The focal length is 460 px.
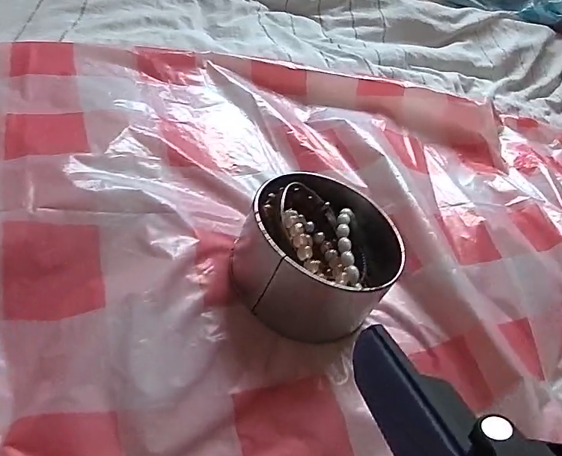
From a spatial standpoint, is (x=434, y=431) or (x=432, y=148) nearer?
(x=434, y=431)

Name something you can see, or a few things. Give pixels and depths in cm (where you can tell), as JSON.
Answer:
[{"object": "pink-and-white checked plastic sheet", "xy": [49, 267], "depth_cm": 22.7}, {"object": "round metal tin", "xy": [318, 263]}]

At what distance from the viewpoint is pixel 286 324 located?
0.868ft

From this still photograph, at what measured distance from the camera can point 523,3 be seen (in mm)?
1029

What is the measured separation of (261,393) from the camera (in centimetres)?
23.3

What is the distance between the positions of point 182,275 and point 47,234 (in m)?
0.081

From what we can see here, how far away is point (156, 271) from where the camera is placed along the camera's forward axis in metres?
0.255

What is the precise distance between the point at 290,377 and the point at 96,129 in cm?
21.2

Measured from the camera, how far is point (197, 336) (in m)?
0.242

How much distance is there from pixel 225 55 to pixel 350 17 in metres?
0.358

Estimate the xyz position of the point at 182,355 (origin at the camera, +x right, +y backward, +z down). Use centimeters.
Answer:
(-4.9, -23.1, 6.7)

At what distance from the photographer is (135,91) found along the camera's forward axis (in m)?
0.357

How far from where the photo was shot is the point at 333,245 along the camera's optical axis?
29.8cm

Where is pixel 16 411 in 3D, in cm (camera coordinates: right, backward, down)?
(-12.0, -18.1, 9.1)

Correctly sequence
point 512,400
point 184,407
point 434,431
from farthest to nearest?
point 512,400 → point 184,407 → point 434,431

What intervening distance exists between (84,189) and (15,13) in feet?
1.028

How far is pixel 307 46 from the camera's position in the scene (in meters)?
0.542

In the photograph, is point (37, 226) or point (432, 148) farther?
point (432, 148)
